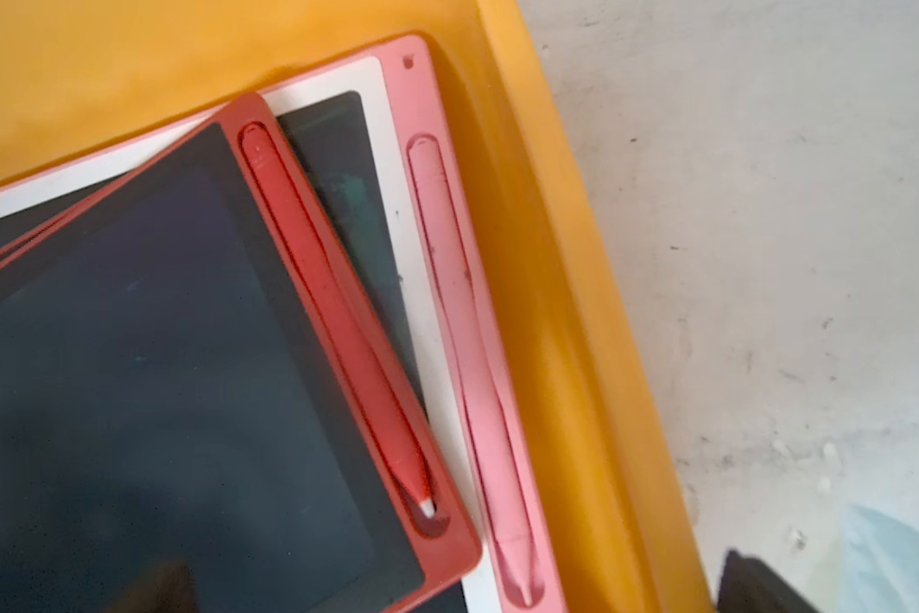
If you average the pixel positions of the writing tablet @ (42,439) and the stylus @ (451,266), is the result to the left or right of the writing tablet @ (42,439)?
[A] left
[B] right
B
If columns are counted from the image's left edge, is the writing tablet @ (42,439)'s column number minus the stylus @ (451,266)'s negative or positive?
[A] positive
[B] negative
B
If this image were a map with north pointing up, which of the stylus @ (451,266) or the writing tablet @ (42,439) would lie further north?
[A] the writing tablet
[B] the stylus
B
